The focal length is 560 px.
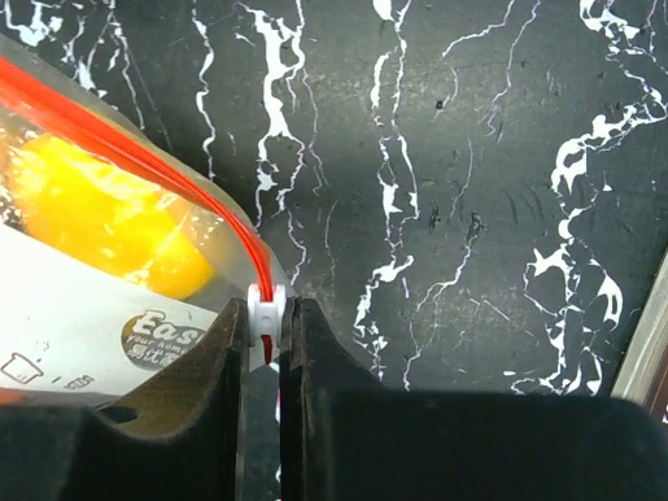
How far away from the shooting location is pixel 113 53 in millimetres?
282

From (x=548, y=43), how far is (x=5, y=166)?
244 mm

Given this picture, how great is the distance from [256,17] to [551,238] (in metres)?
0.187

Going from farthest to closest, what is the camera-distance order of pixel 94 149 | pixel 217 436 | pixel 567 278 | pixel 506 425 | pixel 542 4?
pixel 567 278 → pixel 542 4 → pixel 94 149 → pixel 217 436 → pixel 506 425

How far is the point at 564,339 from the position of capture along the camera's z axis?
0.998ft

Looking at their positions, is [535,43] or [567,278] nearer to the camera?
[535,43]

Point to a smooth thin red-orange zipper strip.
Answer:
(11,96)

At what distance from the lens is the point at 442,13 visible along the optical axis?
274mm

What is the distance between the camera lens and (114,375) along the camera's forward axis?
0.529ft

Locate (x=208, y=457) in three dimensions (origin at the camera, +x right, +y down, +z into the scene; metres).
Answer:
(-0.018, 0.030, 0.081)

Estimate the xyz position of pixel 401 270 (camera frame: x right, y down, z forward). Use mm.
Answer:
(35, 11, 300)

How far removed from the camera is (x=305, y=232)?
298 millimetres

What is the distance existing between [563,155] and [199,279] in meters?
0.209

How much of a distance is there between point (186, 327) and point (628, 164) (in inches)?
9.30

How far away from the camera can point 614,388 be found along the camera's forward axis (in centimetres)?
30.6

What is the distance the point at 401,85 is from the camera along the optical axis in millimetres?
281

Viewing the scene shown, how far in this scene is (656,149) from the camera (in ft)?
0.931

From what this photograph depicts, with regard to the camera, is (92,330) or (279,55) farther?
(279,55)
